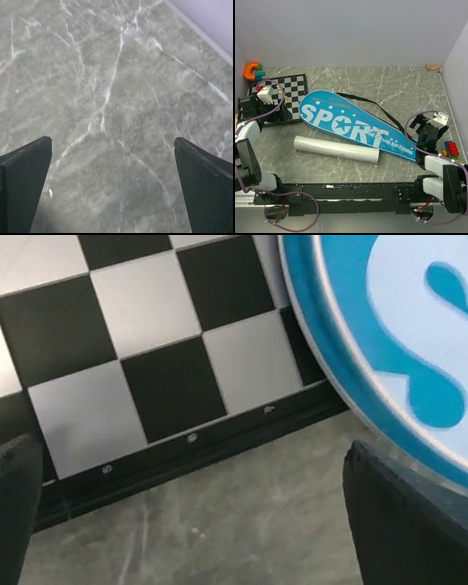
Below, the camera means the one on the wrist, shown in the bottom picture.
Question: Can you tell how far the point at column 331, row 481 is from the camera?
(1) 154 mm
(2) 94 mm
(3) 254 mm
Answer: 3

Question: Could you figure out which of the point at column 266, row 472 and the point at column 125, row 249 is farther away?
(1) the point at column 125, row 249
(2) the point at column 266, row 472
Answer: 2

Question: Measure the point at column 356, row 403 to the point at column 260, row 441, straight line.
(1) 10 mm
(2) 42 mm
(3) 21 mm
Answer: 2

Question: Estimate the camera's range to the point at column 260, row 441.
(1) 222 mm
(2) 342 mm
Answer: 1

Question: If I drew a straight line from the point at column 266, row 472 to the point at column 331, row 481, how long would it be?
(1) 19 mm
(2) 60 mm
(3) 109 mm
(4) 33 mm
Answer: 4

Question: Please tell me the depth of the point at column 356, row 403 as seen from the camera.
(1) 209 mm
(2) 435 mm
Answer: 1

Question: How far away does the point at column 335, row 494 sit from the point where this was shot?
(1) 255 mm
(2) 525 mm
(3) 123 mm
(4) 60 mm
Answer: 1

